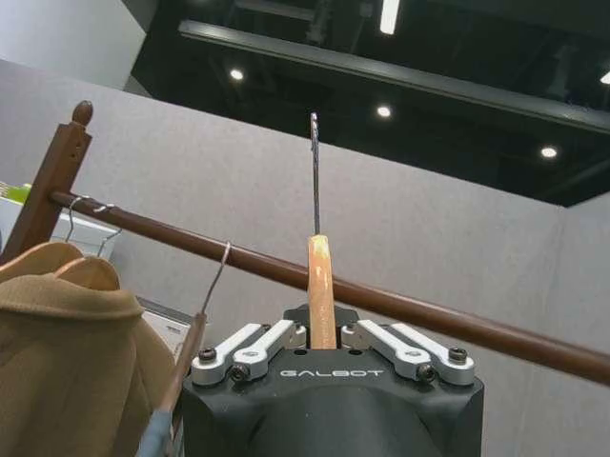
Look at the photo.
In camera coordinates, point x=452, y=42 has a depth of 3.645 meters.
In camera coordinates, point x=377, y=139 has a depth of 4.859 meters.
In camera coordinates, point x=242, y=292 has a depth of 2.108 meters.
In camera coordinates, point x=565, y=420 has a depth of 1.486 meters.
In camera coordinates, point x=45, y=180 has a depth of 0.563 meters.
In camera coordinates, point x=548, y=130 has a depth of 3.865 meters.
